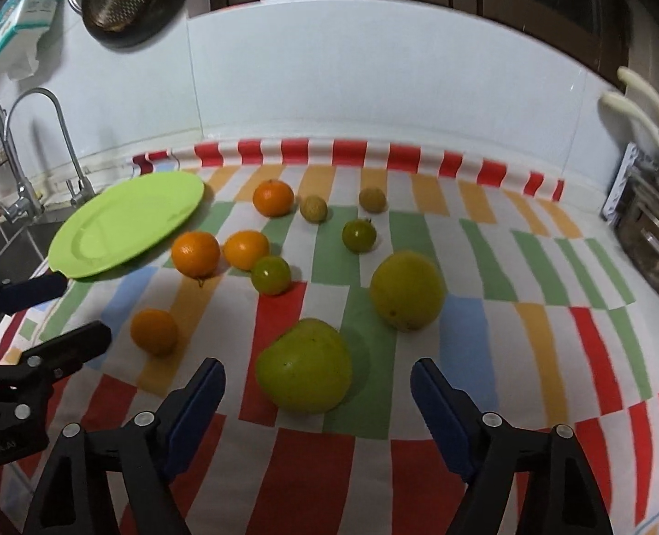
(1) what depth is the spot at 420,394 at
(Unit: centimetres) Format: JSON
Solution: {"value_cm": 10}
(2) What's the camera depth reading for the spot at 183,311? (Unit: centimetres) Format: JSON
Solution: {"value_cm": 19}
(3) which one closer to camera, the spot at 267,405 or the spot at 94,196? Format: JSON
Solution: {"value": "spot at 267,405"}
(4) camera to the spot at 501,109 longer than camera to the spot at 456,357? Format: JSON
Solution: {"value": true}
(5) Tell me the distance between the camera and the spot at 500,191. (Unit: centimetres) Format: JSON
Solution: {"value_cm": 35}
